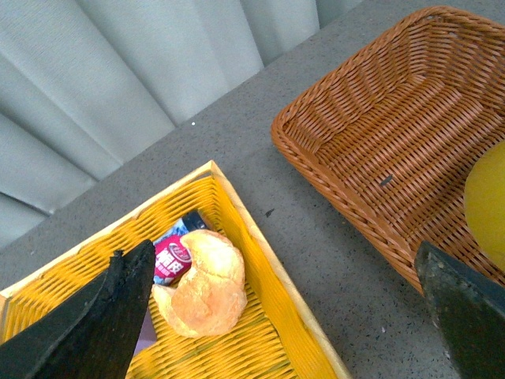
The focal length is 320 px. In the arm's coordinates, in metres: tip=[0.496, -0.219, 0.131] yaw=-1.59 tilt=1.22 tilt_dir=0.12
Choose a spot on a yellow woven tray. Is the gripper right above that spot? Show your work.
Yellow woven tray: pixel (278, 339)
Spot straight below the gripper: (337, 349)
Offset right in the picture ≈ -0.054 m
Offset up in the picture ≈ 0.023 m
Picture right, in the arm's axes = (cos(yaw), sin(yaw)) = (cos(-1.59), sin(-1.59)) = (-0.019, -1.000)
Picture up, in the arm's axes = (-sin(yaw), cos(yaw)) = (1.000, -0.019)
Move = offset right × picture right + offset up × picture up = -0.054 × (-0.019, -1.000) + 0.023 × (1.000, -0.019) = (0.024, 0.054) m
New position = tip + move = (0.496, -0.219) + (0.024, 0.054) = (0.520, -0.165) m
Length of the move = √(0.024² + 0.054²) = 0.059 m
Lined up (within 0.02 m)? 0.059 ≥ 0.02, so no
